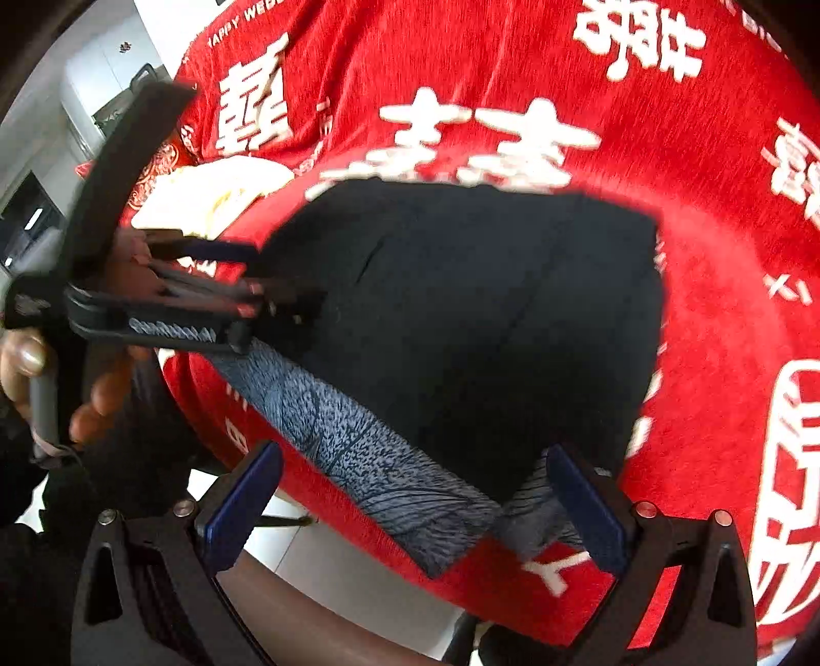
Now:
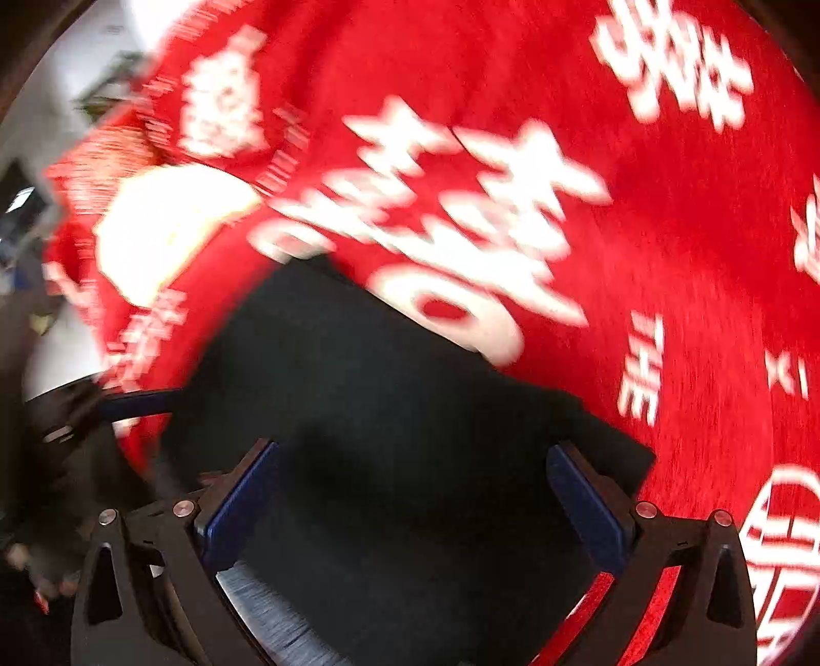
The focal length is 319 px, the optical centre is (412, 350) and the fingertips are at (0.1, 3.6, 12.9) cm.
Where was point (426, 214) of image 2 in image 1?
[451, 167]
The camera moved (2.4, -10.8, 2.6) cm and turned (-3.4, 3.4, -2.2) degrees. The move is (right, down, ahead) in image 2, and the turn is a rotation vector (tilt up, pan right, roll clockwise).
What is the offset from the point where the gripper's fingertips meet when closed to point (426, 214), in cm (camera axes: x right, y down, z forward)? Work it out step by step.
Match in image 1: (451, 167)
Lens distortion: too large to triangulate
Estimated depth ≈ 30.4 cm
Right of the camera ≈ 1.4 cm
Down from the camera ≈ -13.9 cm
Offset = (right, down, depth) - fingertips = (1.4, -13.9, 30.4) - (0.1, 3.6, 12.9) = (1.3, -17.5, 17.5) cm
Between the fingers? no
